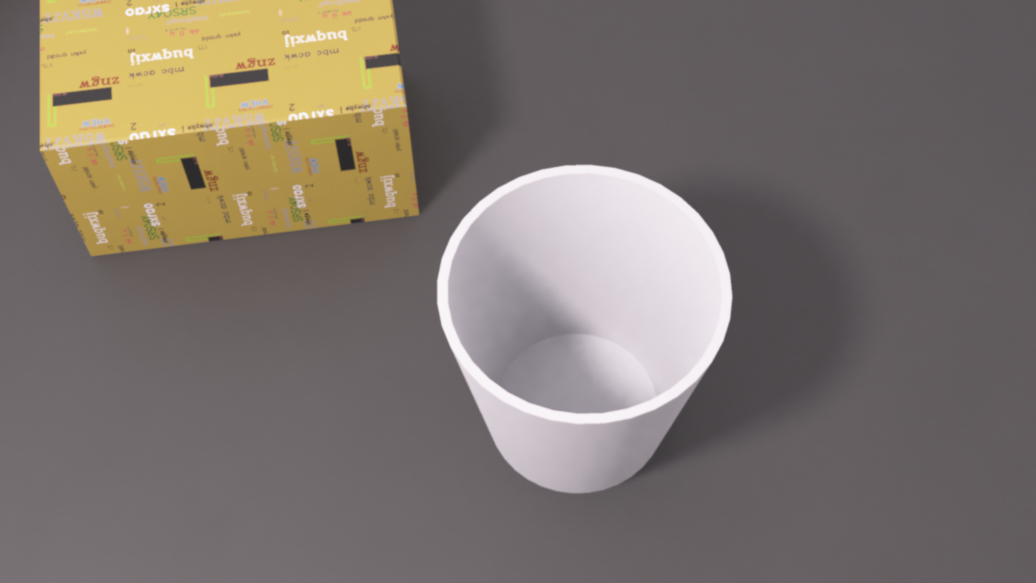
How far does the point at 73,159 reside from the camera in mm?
530

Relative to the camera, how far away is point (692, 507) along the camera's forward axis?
1.763 ft

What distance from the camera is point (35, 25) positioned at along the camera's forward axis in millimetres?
637

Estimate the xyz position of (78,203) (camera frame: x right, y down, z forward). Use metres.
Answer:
(-0.154, -0.031, 0.554)

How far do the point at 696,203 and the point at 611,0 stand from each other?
101mm

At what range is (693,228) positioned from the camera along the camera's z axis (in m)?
0.49

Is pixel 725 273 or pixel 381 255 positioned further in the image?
pixel 381 255

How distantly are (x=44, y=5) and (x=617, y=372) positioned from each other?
238 millimetres

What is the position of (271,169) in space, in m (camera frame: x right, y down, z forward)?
(-0.086, -0.042, 0.552)

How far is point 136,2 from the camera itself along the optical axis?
1.810 feet

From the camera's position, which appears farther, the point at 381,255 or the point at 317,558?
the point at 381,255

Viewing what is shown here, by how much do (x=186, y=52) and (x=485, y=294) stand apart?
5.28 inches

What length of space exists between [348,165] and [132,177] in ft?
0.24

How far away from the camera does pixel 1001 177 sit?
600 millimetres

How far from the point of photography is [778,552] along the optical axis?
53.0 cm

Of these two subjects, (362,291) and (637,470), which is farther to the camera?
(362,291)

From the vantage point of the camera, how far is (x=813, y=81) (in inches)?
24.48
